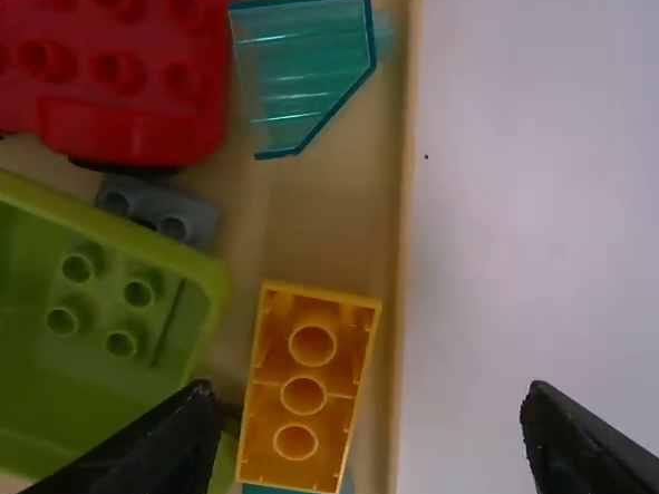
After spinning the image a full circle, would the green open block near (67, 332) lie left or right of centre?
left

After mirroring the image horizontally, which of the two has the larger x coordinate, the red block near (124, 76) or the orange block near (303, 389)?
the red block

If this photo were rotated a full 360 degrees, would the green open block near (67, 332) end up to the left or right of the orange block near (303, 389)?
left

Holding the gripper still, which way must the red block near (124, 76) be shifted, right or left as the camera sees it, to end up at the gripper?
right

